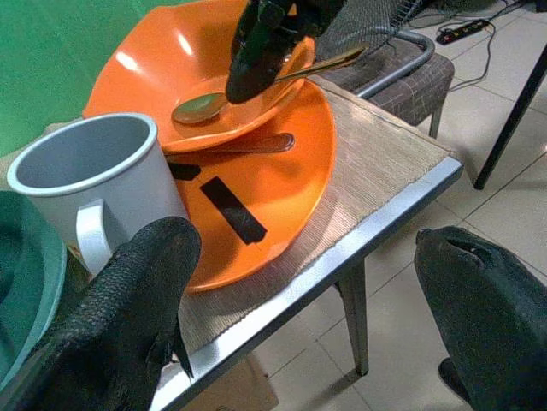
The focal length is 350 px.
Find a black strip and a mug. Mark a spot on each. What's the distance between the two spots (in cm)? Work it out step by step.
Black strip: at (251, 231), depth ≈ 24.5 cm
Mug: at (97, 177), depth ≈ 16.8 cm
Offset across the image ≈ 7.6 cm
Depth offset = 24.5 - 16.8 = 7.7 cm
Straight-line distance = √(offset across the image² + depth offset²) = √(7.6² + 7.7²) = 10.8 cm
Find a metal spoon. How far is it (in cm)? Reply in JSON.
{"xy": [200, 109], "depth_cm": 32.0}
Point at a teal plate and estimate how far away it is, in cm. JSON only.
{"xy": [32, 252], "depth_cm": 26.4}
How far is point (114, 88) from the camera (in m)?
0.31
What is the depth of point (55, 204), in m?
0.17
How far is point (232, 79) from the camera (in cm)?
24.2
